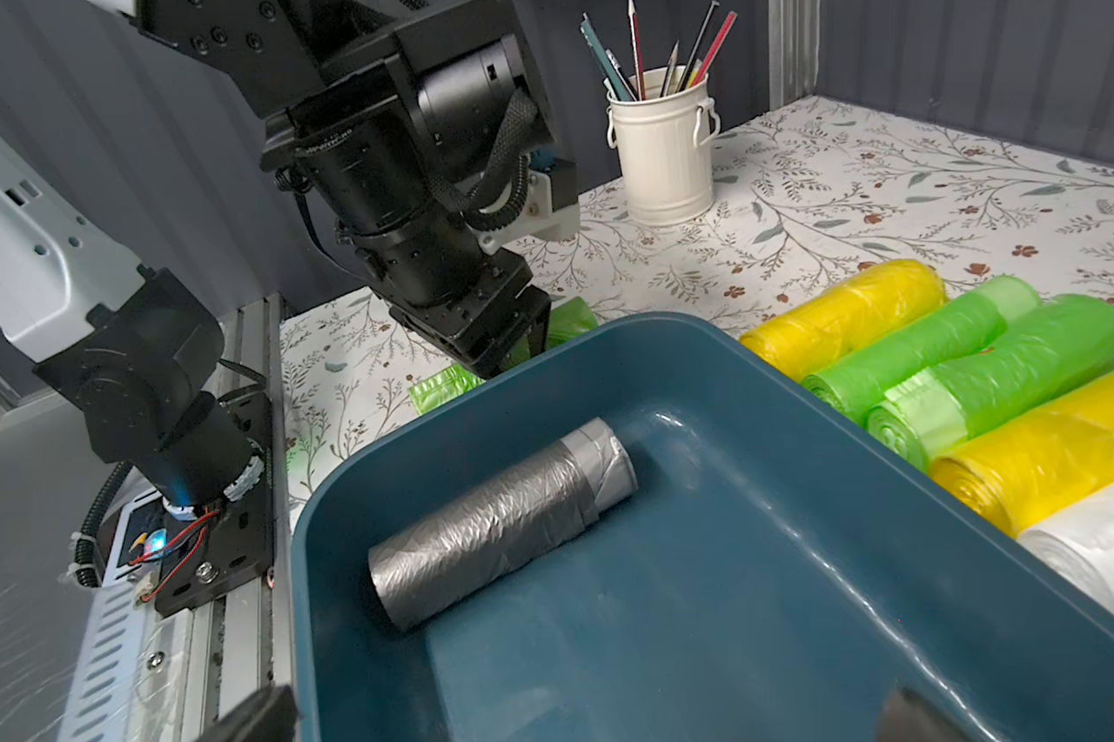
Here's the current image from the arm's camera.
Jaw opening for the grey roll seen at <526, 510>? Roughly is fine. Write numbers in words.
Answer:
Two inches.
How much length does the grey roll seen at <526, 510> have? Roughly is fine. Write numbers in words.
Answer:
Six inches.
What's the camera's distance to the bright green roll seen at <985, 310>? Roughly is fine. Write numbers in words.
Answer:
Fourteen inches.
